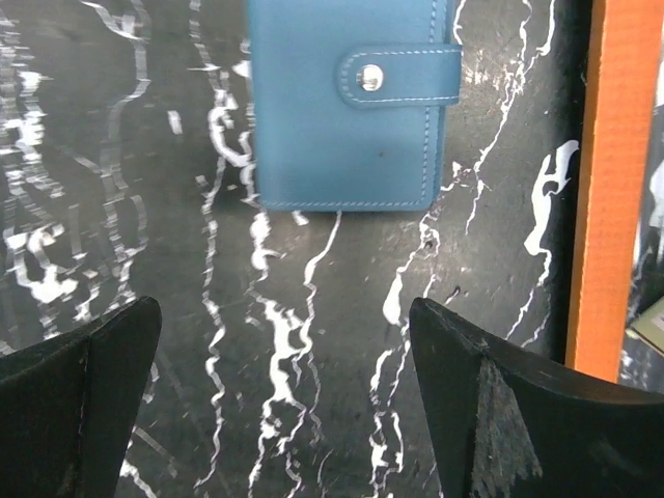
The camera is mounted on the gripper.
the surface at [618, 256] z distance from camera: 188 millimeters.
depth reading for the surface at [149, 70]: 189 millimeters.
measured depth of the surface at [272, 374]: 244 millimeters.
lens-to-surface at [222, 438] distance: 262 millimeters.
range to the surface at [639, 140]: 171 millimeters.
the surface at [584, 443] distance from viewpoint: 60 millimeters.
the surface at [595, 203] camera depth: 180 millimeters.
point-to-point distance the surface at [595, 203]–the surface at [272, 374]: 172 millimeters.
